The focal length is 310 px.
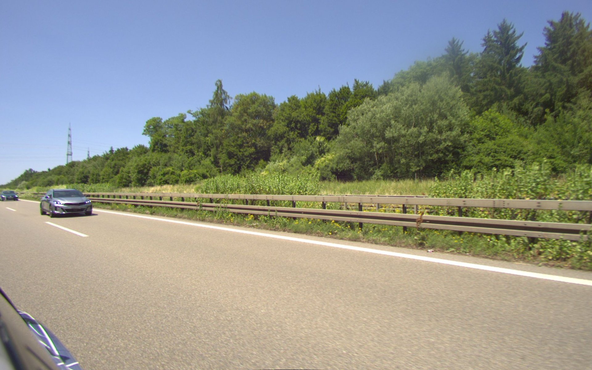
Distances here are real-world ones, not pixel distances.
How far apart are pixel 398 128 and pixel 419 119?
236cm

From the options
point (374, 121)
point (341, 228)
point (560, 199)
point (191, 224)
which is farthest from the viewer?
point (374, 121)

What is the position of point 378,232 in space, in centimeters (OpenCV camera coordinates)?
(231, 126, 815)

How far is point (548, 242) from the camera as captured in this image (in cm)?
583

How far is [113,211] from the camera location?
21.0m

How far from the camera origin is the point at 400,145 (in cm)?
3557

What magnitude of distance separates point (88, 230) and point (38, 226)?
11.2 feet

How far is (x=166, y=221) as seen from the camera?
540 inches

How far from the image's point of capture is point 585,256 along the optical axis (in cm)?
522

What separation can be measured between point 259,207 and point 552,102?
51.9 m

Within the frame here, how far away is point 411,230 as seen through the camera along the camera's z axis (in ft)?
26.8

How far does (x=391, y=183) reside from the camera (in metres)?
35.5

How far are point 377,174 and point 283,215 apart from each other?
103 ft

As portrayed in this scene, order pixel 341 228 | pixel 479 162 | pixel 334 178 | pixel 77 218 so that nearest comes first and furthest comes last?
1. pixel 341 228
2. pixel 77 218
3. pixel 479 162
4. pixel 334 178

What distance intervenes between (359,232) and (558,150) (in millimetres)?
29645

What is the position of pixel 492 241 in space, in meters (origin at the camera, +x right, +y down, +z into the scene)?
(4.21, 1.18, 6.43)

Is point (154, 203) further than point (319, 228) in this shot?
Yes

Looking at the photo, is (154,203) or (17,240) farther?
(154,203)

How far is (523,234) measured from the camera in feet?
19.7

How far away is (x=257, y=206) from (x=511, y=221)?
8728mm

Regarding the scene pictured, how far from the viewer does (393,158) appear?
3811 centimetres

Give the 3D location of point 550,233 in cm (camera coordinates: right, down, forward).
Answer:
(485, 90, 576)

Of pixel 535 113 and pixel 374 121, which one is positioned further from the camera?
pixel 535 113
